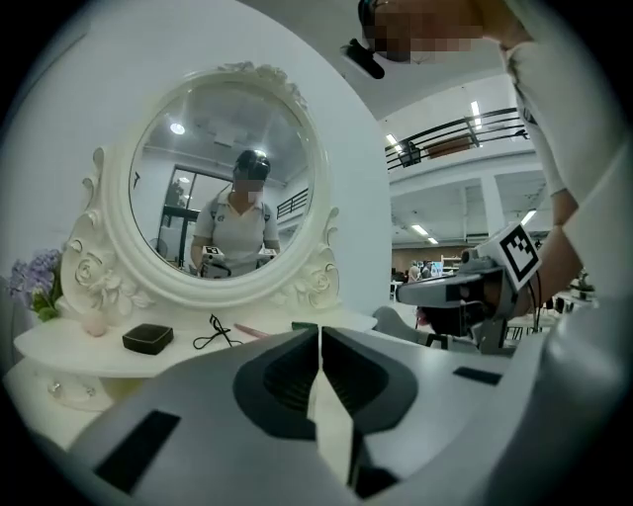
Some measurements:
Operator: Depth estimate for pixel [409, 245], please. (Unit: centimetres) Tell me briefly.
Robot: In this image, the depth of pixel [409, 245] is roughly 473.8 centimetres.
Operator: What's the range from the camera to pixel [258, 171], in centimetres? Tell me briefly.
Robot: The distance between the lens and pixel [258, 171] is 33.7 centimetres.
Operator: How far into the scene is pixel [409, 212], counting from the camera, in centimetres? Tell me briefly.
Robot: Pixel [409, 212] is at a depth of 308.8 centimetres.
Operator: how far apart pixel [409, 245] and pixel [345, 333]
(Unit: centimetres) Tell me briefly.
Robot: The vector from pixel [409, 245] to pixel [345, 333] has a length of 566.5 centimetres.
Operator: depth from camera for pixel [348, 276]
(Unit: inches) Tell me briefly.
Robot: In camera coordinates, pixel [348, 276] has a depth of 20.4 inches.
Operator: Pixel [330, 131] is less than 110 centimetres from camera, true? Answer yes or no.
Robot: Yes
